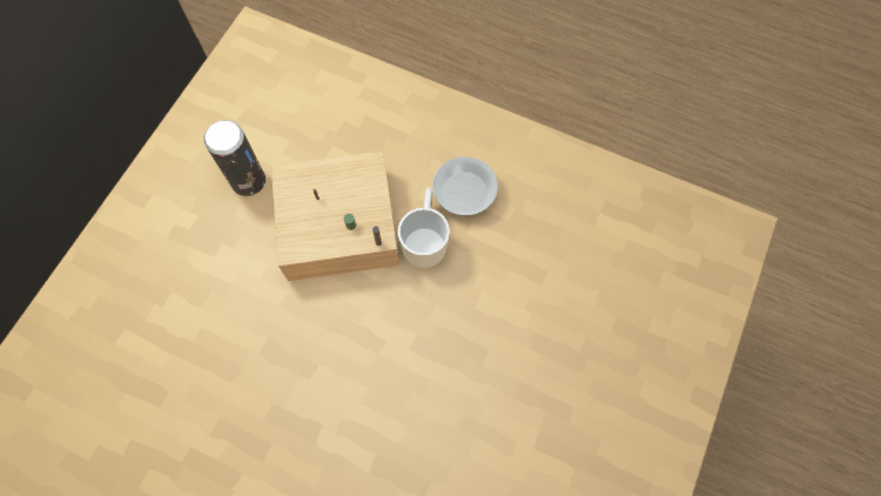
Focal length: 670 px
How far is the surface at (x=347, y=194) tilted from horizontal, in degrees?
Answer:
Approximately 0 degrees
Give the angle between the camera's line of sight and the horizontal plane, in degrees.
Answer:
Approximately 69 degrees
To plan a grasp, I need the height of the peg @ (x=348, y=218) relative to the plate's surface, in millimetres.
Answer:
Approximately 23 millimeters
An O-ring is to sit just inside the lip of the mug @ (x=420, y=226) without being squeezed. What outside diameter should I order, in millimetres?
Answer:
Approximately 65 millimeters
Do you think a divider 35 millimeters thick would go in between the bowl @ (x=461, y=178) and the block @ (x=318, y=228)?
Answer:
Yes
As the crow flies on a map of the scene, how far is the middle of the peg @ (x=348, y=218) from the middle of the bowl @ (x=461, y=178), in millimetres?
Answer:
Approximately 178 millimeters
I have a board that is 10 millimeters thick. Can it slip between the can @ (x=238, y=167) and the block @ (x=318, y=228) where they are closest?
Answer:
Yes
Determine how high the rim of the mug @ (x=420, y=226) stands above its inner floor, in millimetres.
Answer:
Approximately 59 millimeters
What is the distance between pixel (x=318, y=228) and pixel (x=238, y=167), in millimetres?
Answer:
Approximately 139 millimeters
